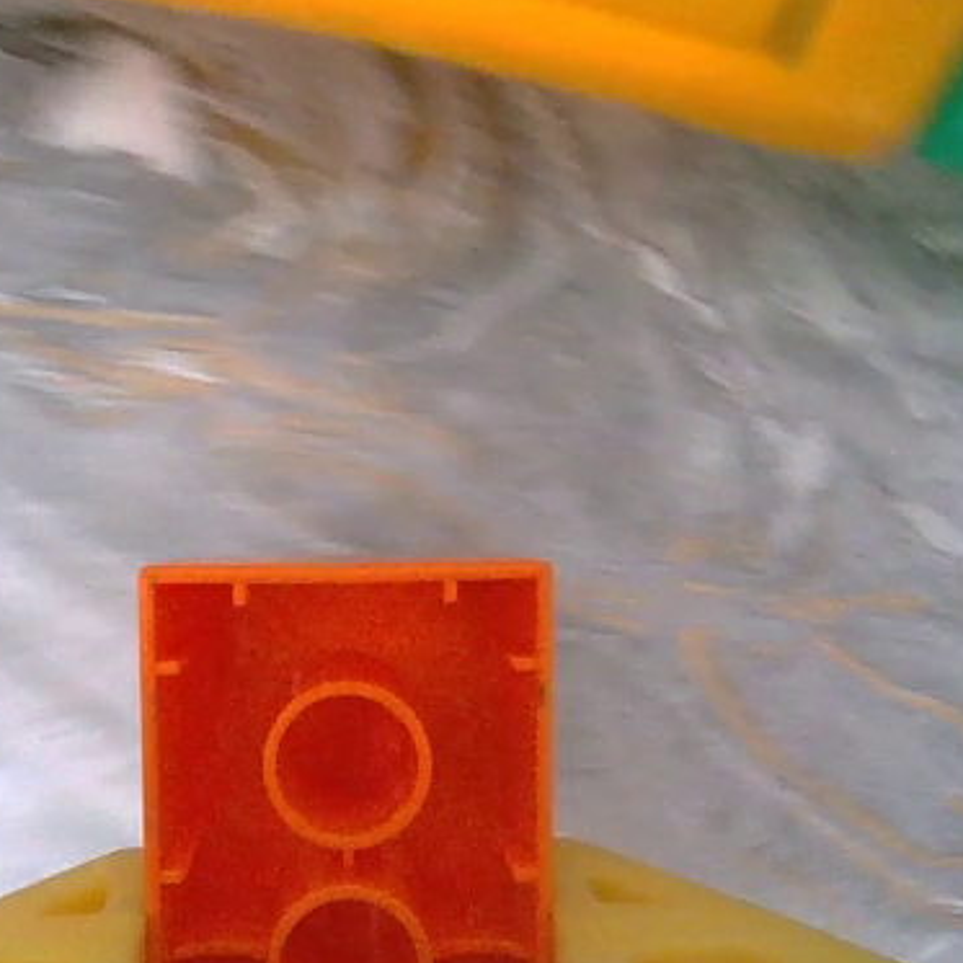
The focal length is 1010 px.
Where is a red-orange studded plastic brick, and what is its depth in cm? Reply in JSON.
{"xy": [347, 721], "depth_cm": 8.6}
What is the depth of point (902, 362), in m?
0.132
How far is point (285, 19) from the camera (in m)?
0.111
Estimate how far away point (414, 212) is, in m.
0.137
